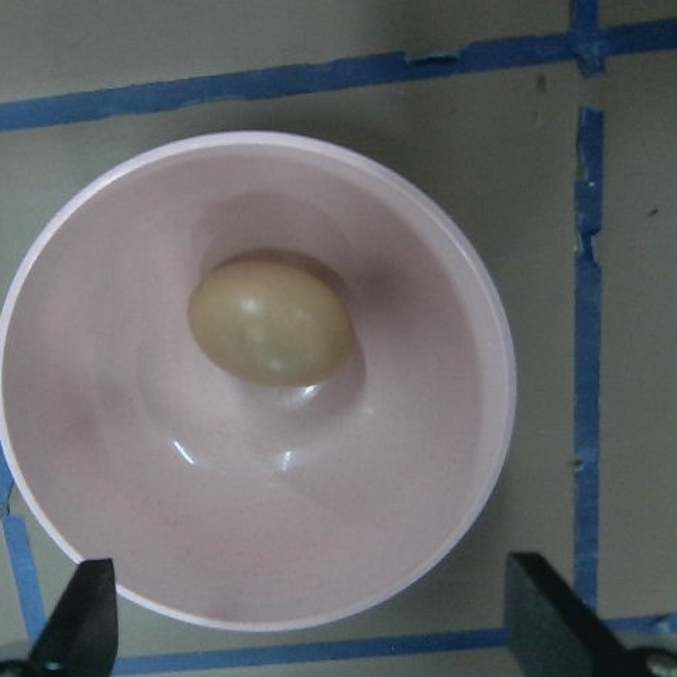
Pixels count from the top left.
**Do you know how wide the egg is? (in inches)**
Close to 2.1 inches.

**Estimate the camera's range to the egg. (in inches)**
The depth is 8.1 inches.

